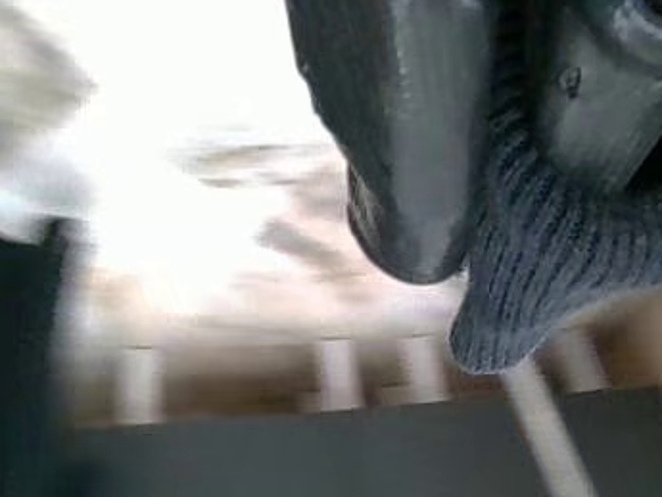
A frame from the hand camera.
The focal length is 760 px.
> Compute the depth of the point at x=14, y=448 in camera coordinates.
Along the camera's viewing axis, the point at x=14, y=448 is 89.6cm out.
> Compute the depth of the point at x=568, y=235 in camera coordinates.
Along the camera's viewing axis, the point at x=568, y=235 is 6.5cm out.
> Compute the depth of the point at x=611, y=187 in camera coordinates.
Along the camera's viewing axis, the point at x=611, y=187 is 6.4cm out.
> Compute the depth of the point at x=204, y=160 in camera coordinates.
Along the camera's viewing axis, the point at x=204, y=160 is 123.1cm out.
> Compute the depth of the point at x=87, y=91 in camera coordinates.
Along the camera's viewing axis, the point at x=87, y=91 is 108.7cm out.
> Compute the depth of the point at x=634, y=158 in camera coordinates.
Along the camera's viewing axis, the point at x=634, y=158 is 6.2cm out.
